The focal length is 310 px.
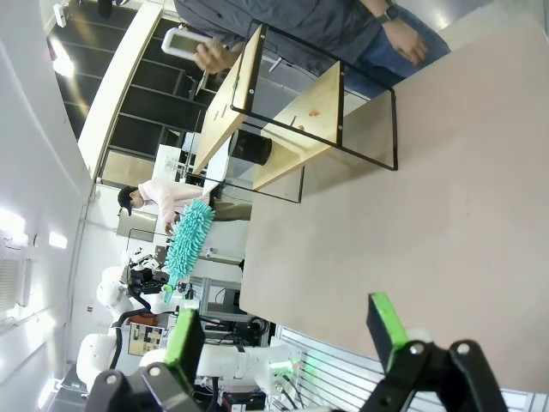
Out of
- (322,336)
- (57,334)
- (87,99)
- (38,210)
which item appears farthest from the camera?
(87,99)

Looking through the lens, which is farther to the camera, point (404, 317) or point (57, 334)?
point (57, 334)

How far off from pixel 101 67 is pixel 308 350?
6135mm

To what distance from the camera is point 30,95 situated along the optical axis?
1.840 m

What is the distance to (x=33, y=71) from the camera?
5.695ft

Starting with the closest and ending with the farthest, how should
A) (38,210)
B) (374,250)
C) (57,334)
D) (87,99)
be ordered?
(374,250), (38,210), (57,334), (87,99)

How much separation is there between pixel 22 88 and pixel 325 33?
234.9cm

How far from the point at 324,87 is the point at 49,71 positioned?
2714 millimetres

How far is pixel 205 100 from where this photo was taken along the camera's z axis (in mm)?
6063

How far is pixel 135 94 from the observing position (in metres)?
5.391

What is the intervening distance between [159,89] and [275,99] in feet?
13.538

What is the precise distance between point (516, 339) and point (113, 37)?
22.580ft

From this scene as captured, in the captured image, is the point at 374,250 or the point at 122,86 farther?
the point at 122,86

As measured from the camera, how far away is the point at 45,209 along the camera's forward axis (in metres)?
2.948

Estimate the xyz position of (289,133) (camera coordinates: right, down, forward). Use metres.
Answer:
(0.035, -0.190, 0.723)

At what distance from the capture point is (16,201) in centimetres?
213.6

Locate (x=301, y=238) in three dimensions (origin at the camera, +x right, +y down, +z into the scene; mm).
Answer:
(78, 74, 896)

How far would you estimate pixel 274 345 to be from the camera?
1138 millimetres

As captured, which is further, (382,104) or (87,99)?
(87,99)

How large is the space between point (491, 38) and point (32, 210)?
3681 millimetres

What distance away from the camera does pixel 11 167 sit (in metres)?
1.902

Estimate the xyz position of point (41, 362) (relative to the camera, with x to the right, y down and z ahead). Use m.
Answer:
(-3.335, 2.142, 3.114)

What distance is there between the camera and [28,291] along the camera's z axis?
2.433m
